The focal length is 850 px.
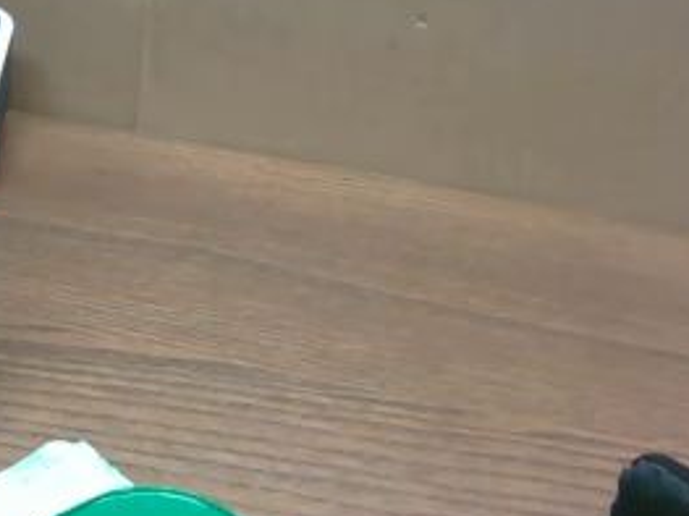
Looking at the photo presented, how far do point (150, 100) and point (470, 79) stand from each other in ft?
0.76

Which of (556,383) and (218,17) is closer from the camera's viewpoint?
(556,383)

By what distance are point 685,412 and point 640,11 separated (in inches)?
10.65

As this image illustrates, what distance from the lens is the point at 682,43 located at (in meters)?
0.59

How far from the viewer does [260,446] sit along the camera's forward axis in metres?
0.37

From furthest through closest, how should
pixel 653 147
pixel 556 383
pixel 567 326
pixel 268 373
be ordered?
pixel 653 147
pixel 567 326
pixel 556 383
pixel 268 373

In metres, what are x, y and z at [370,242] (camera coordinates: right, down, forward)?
(0.014, -0.011, 0.548)

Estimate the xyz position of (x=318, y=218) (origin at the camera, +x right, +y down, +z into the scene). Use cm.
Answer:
(-1.9, -2.6, 56.4)

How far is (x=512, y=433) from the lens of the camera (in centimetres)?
41.4

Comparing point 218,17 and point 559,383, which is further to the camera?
point 218,17

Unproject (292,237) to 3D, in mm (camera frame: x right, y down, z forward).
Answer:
(-34, -14, 535)

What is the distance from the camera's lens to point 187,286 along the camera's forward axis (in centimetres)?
46.5

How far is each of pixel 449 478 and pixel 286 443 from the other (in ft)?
0.23

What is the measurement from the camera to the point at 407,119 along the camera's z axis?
0.62m

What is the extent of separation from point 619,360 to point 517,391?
0.246ft

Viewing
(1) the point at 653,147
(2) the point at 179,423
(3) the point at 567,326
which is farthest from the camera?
(1) the point at 653,147

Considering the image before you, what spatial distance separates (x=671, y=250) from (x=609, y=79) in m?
0.12

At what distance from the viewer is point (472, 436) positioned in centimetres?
40.6

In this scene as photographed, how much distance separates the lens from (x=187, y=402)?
0.39m

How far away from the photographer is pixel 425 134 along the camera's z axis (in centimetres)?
62.8

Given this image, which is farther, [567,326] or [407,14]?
[407,14]

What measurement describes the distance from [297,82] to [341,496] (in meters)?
0.34

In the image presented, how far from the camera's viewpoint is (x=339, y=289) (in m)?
0.49
